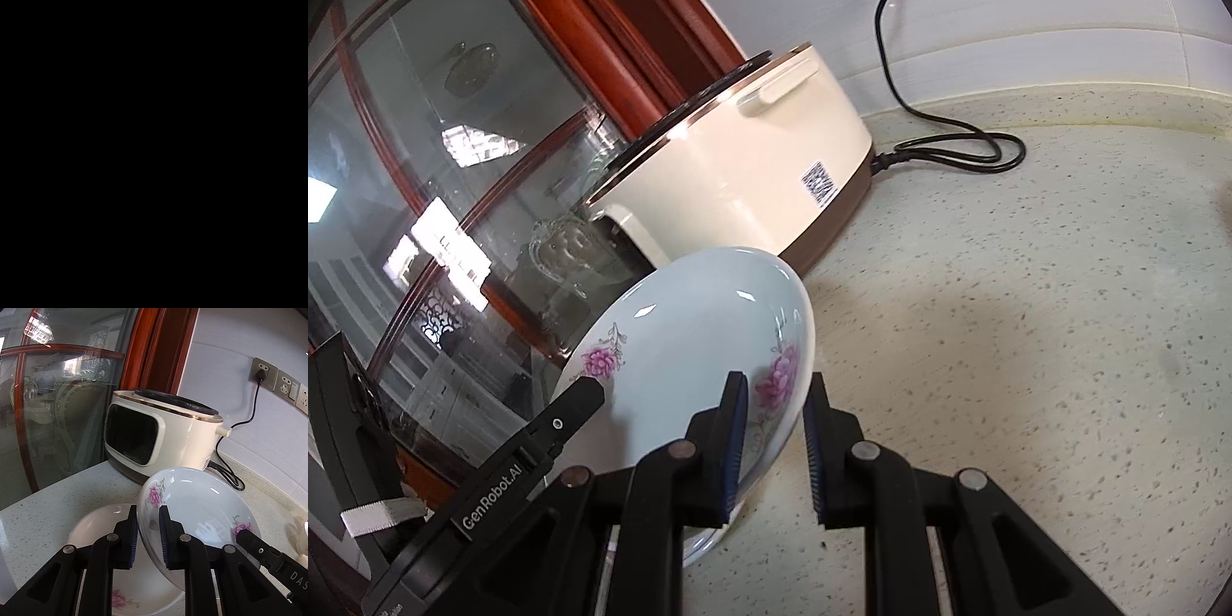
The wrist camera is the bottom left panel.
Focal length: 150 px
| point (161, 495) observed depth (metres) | 0.162 |
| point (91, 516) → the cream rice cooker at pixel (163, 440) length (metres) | 0.146 |
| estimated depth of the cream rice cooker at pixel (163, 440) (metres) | 0.215 |
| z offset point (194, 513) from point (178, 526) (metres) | 0.070 |
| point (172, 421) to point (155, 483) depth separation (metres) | 0.040 |
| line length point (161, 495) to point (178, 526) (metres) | 0.073 |
